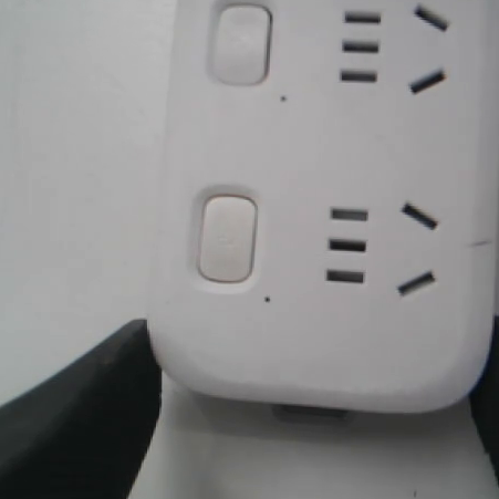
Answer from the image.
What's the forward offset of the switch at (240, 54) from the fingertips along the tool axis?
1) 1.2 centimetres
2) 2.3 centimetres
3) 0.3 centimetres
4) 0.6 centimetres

2) 2.3 centimetres

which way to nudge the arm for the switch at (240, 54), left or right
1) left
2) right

1) left

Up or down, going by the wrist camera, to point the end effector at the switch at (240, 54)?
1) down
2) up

2) up

